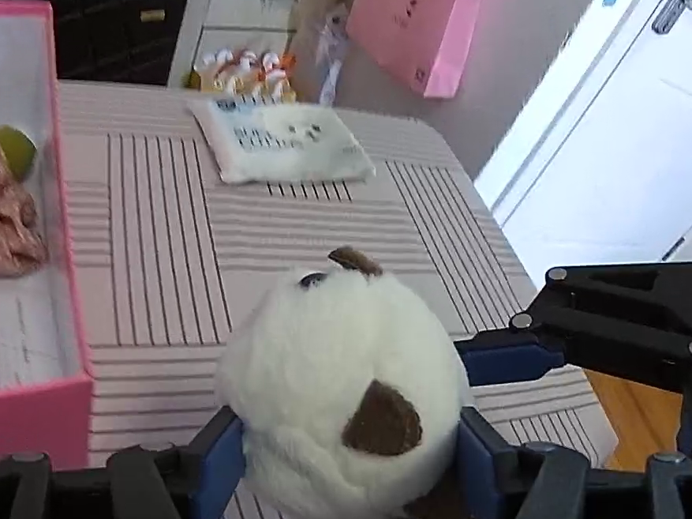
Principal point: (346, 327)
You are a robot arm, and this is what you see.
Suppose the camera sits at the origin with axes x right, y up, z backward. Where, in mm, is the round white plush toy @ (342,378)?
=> (-1, -23, -144)
